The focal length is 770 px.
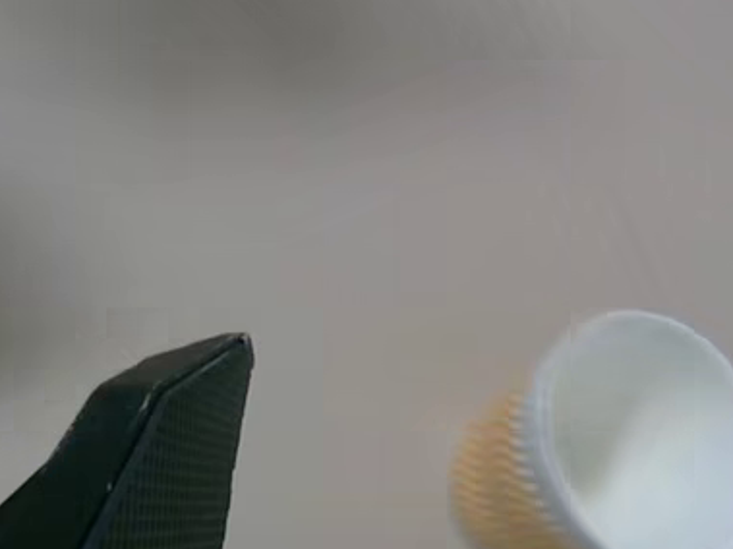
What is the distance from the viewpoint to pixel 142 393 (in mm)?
77

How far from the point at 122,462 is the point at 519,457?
0.176 m

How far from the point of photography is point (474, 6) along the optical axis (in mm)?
375

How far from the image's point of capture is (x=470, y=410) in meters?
0.290

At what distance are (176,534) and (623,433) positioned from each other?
193 millimetres

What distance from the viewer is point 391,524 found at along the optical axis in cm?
26.3

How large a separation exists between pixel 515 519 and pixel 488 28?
239mm

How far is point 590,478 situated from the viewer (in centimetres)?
24.2

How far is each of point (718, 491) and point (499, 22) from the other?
0.248m

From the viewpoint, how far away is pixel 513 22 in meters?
0.380

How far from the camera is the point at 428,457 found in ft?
0.909

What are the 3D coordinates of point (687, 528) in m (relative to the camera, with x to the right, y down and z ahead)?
(0.097, 0.077, 0.222)

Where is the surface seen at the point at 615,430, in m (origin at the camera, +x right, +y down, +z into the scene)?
(0.080, 0.050, 0.240)

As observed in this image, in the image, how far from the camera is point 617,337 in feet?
0.740

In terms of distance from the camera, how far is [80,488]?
0.066m

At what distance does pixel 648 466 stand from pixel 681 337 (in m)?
0.044

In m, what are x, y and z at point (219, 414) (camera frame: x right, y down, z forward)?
(-0.017, 0.017, 0.092)
